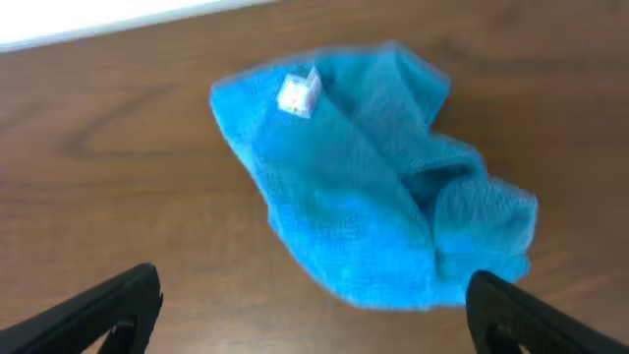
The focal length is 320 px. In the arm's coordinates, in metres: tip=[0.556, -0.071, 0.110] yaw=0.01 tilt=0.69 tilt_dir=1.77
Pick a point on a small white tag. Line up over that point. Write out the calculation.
Small white tag: at (298, 93)
Where the gripper would land: (335, 276)
Error right in the picture ≈ -0.022 m
Error up in the picture ≈ 0.109 m
Picture right, in the arm's axes = (cos(yaw), sin(yaw)) = (cos(0.01), sin(0.01)) = (1.000, 0.010)
Picture up, in the arm's axes = (-sin(yaw), cos(yaw)) = (-0.010, 1.000)
Move = error right × picture right + error up × picture up = -0.022 × (1.000, 0.010) + 0.109 × (-0.010, 1.000) = (-0.023, 0.109) m
New position = tip + move = (0.556, -0.071) + (-0.023, 0.109) = (0.533, 0.038) m
Length of the move = √((-0.023)² + 0.109²) = 0.111 m
Lined up already (within 0.02 m)? 0.111 ≥ 0.02, so no
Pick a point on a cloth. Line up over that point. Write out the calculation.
Cloth: at (373, 177)
Where the gripper would land: (335, 276)
Error right in the picture ≈ 0.023 m
Error up in the picture ≈ 0.053 m
Picture right, in the arm's axes = (cos(yaw), sin(yaw)) = (cos(0.01), sin(0.01)) = (1.000, 0.010)
Picture up, in the arm's axes = (-sin(yaw), cos(yaw)) = (-0.010, 1.000)
Move = error right × picture right + error up × picture up = 0.023 × (1.000, 0.010) + 0.053 × (-0.010, 1.000) = (0.022, 0.053) m
New position = tip + move = (0.556, -0.071) + (0.022, 0.053) = (0.578, -0.018) m
Length of the move = √(0.022² + 0.053²) = 0.057 m
Lined up already (within 0.02 m)? 0.057 ≥ 0.02, so no
